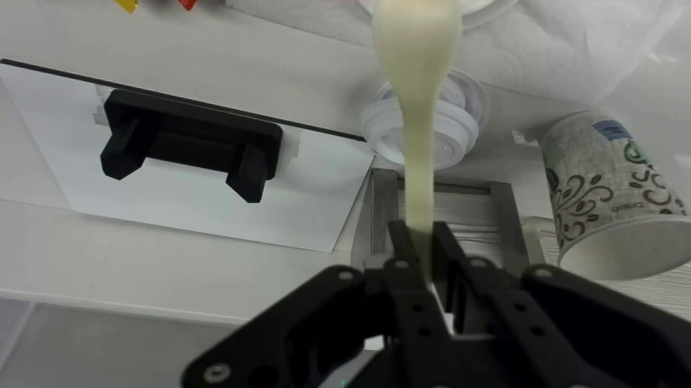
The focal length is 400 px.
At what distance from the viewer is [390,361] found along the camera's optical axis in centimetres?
8.8

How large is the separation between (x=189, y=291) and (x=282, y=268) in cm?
10.4

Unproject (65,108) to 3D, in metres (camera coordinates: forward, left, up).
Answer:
(0.321, 0.229, 0.072)

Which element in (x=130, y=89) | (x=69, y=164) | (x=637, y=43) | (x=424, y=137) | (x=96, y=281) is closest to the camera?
(x=424, y=137)

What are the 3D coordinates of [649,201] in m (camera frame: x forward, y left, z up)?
(0.235, -0.179, -0.003)

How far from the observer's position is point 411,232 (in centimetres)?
16.1

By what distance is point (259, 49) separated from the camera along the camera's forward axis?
10.83 inches

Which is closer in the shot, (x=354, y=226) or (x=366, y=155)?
(x=366, y=155)

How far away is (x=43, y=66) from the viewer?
294mm

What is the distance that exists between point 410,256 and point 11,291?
45.7 centimetres

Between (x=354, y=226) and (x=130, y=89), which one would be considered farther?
(x=354, y=226)

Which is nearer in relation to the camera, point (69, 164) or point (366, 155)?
point (366, 155)

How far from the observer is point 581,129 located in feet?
0.96

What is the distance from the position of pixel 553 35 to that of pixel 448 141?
0.09m

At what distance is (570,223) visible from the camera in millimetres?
263

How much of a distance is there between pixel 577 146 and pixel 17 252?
0.54 meters

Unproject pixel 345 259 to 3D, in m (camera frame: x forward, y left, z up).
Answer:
(0.485, 0.002, -0.077)

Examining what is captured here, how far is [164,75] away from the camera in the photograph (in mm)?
296

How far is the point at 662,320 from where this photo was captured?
98 mm

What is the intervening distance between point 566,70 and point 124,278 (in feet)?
1.51

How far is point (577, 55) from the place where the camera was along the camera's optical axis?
0.865 feet

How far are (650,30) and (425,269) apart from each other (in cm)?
22.8

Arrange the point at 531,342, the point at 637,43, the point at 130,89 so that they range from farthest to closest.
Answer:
the point at 130,89 → the point at 637,43 → the point at 531,342
